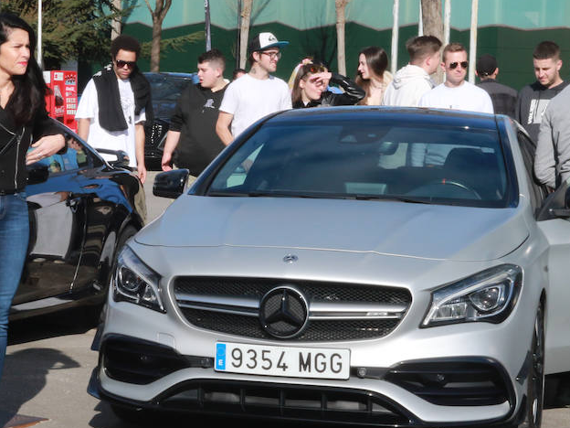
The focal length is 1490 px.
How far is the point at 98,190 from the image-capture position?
377 inches

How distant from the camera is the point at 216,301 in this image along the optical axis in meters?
6.21

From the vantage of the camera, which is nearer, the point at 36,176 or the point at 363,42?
the point at 36,176

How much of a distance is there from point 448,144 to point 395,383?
184 cm

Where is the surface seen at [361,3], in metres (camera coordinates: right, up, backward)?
(2.94, 8.17, -58.80)

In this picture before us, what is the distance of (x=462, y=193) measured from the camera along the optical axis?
7.16 m

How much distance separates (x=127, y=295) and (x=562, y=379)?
274 cm

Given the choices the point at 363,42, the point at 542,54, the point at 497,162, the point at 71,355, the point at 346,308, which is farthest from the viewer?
the point at 363,42

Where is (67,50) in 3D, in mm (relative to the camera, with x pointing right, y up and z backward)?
(-6396, 4800, -43689)

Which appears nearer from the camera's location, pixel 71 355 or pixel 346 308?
pixel 346 308

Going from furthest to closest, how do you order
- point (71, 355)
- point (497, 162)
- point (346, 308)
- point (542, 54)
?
point (542, 54) → point (71, 355) → point (497, 162) → point (346, 308)

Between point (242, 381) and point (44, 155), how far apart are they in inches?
52.5

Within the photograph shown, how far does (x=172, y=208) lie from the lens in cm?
710

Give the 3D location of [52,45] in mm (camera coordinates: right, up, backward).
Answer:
(-6805, 4947, -43535)

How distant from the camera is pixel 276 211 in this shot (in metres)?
6.82

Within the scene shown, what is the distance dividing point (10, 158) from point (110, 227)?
3.38m

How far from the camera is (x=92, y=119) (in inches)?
449

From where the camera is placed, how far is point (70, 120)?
26.0m

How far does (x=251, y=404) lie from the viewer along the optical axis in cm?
612

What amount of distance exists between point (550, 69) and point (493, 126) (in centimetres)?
444

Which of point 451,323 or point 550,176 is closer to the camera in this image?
point 451,323

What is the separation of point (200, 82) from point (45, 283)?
3.27 meters

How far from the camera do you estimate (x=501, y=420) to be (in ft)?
20.4
